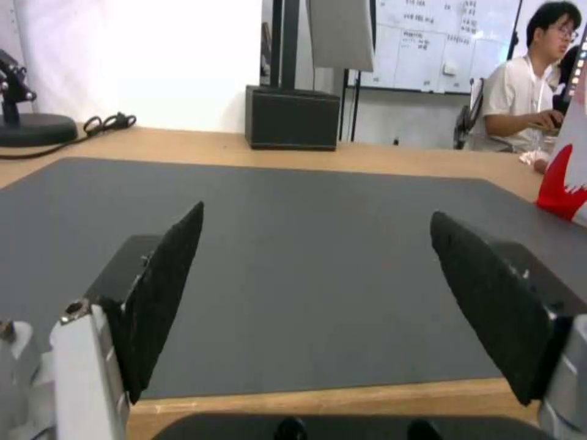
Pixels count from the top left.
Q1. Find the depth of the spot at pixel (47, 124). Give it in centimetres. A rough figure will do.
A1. around 56 cm

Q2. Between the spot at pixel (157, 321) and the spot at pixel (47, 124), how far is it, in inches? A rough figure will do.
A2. around 25 in

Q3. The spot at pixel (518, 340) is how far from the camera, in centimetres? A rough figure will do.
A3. around 9 cm

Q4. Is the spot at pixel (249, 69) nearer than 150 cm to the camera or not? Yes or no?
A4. yes

